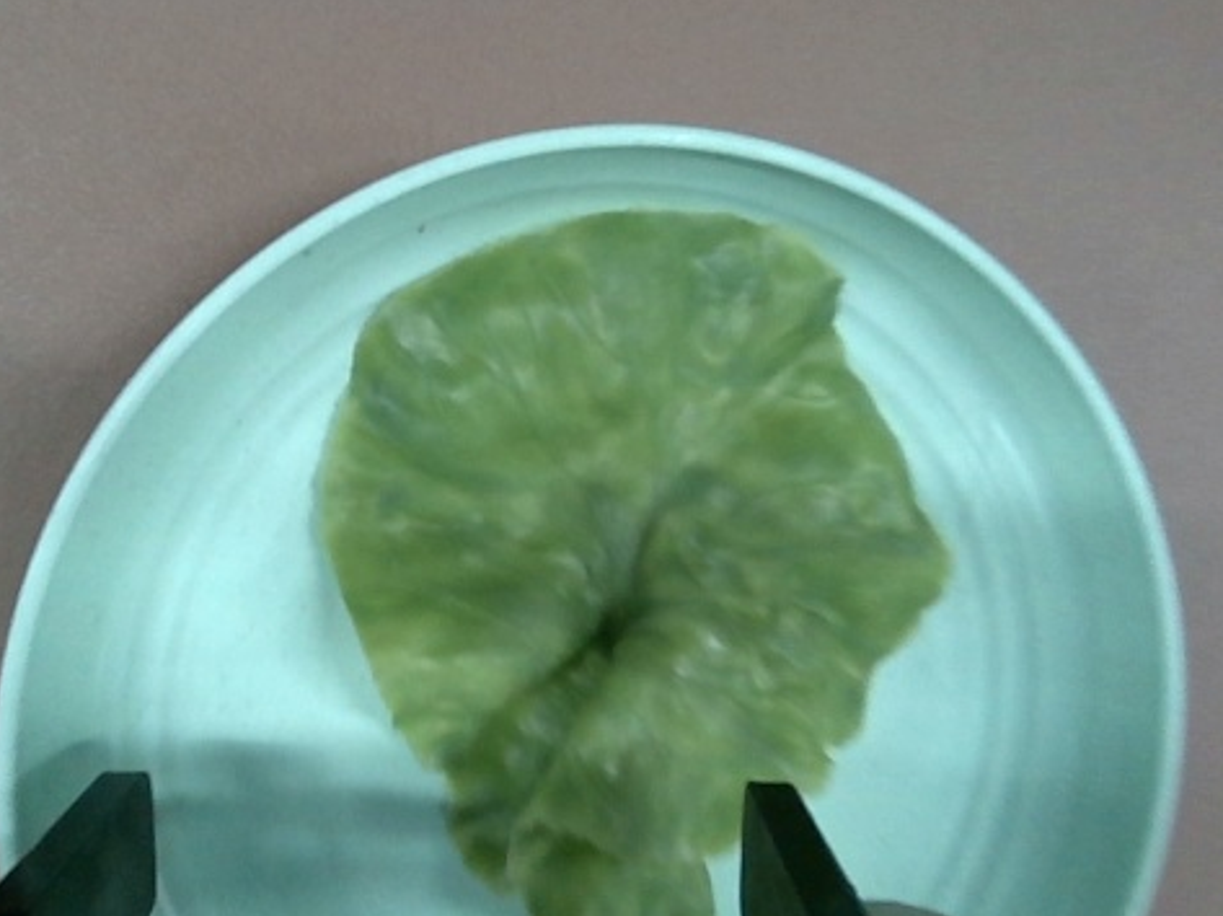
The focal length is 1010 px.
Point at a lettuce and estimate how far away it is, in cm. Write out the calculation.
Location: (634, 570)
Edge pixels: (398, 729), (926, 518)
Size in the image = sqrt((926 - 398)^2 + (729 - 518)^2) = 569 px
True size ≈ 10.4 cm
Distance = focal length * true size / size in the image = 1010 * 10.4 / 569 = 18.5 cm
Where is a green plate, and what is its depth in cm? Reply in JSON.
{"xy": [195, 596], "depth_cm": 16.4}
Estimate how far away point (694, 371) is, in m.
0.176
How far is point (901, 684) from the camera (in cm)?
19.5
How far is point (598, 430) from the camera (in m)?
0.172
